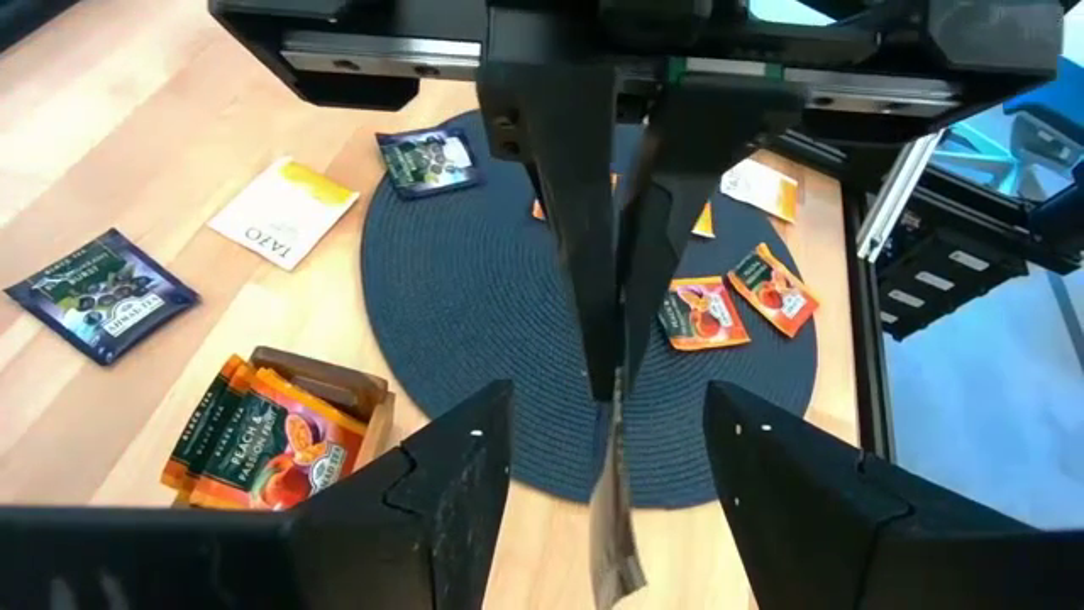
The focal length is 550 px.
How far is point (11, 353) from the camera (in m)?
0.30
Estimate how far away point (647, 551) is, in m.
0.34
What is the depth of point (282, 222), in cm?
39.0
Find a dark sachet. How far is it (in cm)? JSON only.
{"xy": [104, 295], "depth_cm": 32.9}
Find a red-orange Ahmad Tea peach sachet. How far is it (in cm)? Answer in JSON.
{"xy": [766, 282], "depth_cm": 48.7}
